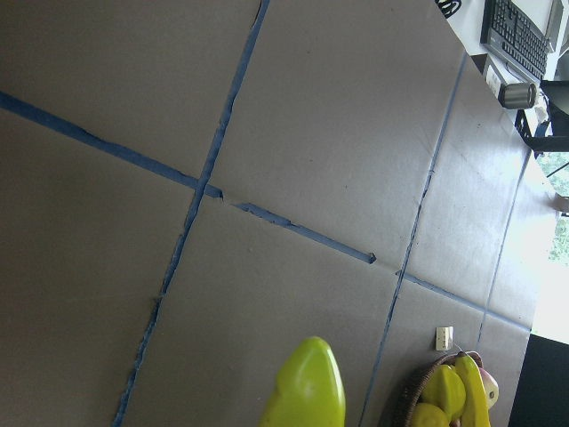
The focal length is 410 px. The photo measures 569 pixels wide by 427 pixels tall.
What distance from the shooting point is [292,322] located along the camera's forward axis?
1.610 ft

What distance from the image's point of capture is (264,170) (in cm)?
43.1

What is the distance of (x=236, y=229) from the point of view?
16.37 inches

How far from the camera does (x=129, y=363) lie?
35.5cm

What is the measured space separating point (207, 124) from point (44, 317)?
0.204 meters

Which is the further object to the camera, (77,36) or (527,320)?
(527,320)

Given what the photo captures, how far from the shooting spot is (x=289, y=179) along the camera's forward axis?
1.501 ft

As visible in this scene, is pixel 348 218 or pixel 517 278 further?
pixel 517 278

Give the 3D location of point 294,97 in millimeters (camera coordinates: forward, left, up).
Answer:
(447, -11, 128)

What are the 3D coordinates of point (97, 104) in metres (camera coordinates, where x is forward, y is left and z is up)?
(0.311, 0.141, 0.084)

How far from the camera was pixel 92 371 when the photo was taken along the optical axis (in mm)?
334

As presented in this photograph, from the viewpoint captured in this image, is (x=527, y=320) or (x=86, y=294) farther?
(x=527, y=320)

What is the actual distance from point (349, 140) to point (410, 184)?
0.164 meters

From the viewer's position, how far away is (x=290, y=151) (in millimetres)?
453

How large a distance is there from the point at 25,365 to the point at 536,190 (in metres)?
1.148

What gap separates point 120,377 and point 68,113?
0.219 meters

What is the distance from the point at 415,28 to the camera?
1.934 feet

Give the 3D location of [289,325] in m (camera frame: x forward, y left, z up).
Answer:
(0.488, -0.005, -0.129)

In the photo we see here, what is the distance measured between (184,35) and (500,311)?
37.87 inches

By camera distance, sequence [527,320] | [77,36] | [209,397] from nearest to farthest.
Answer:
[77,36] → [209,397] → [527,320]

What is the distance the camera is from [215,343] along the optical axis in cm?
41.7

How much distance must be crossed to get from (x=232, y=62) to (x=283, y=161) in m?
0.114

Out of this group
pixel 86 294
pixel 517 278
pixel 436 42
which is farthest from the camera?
pixel 517 278
